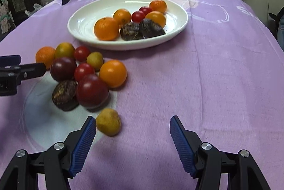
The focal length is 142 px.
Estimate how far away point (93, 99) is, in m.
0.144
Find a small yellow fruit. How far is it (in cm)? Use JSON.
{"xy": [109, 121], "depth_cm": 13.0}
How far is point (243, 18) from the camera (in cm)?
29.0
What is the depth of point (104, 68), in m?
0.170
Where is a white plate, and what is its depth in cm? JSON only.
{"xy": [84, 27], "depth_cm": 28.5}
